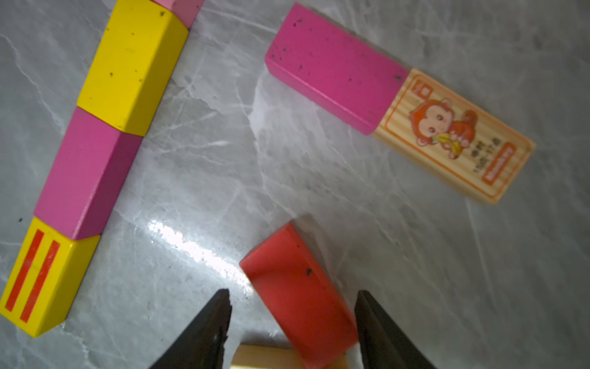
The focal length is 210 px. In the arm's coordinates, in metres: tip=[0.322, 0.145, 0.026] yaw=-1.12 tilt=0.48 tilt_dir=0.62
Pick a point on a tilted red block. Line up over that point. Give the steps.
Tilted red block: at (296, 280)
Where the gripper would land: (294, 301)
Offset right in the image: about 0.001 m
Offset up in the image: about 0.009 m
Image right, in the arm's axes = (cos(yaw), sin(yaw)) = (cos(-1.12), sin(-1.12)) = (0.436, -0.900)
Image up, in the arm's axes = (-sin(yaw), cos(yaw)) = (0.900, 0.436)
Move = offset right * image right + offset up * image up = 0.001 * (0.436, -0.900) + 0.009 * (0.900, 0.436) = (0.009, 0.003) m
Goal = tip + move = (0.322, 0.145) + (0.009, 0.003) = (0.331, 0.148) m
Length of the move = sqrt(0.009^2 + 0.003^2) = 0.009 m
Lined up before the move (within 0.02 m)? 0.009 < 0.02, so yes
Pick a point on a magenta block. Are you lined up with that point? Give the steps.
Magenta block: at (332, 67)
Where the gripper would land: (294, 301)
Offset right in the image: about 0.016 m
Offset up in the image: about 0.100 m
Image right, in the arm's axes = (cos(yaw), sin(yaw)) = (cos(-1.12), sin(-1.12)) = (0.436, -0.900)
Image up, in the arm's axes = (-sin(yaw), cos(yaw)) = (0.900, 0.436)
Move = offset right * image right + offset up * image up = 0.016 * (0.436, -0.900) + 0.100 * (0.900, 0.436) = (0.097, 0.029) m
Goal = tip + move = (0.322, 0.145) + (0.097, 0.029) = (0.419, 0.174) m
Length of the move = sqrt(0.097^2 + 0.029^2) = 0.101 m
Lined up (within 0.02 m)? 0.101 >= 0.02, so no
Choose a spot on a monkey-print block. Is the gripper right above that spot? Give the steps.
Monkey-print block: at (454, 134)
Where the gripper would land: (294, 301)
Offset right in the image: about 0.069 m
Offset up in the image: about 0.071 m
Image right, in the arm's axes = (cos(yaw), sin(yaw)) = (cos(-1.12), sin(-1.12)) = (0.436, -0.900)
Image up, in the arm's axes = (-sin(yaw), cos(yaw)) = (0.900, 0.436)
Move = offset right * image right + offset up * image up = 0.069 * (0.436, -0.900) + 0.071 * (0.900, 0.436) = (0.094, -0.031) m
Goal = tip + move = (0.322, 0.145) + (0.094, -0.031) = (0.416, 0.114) m
Length of the move = sqrt(0.094^2 + (-0.031)^2) = 0.099 m
Lined up (within 0.02 m)? 0.099 >= 0.02, so no
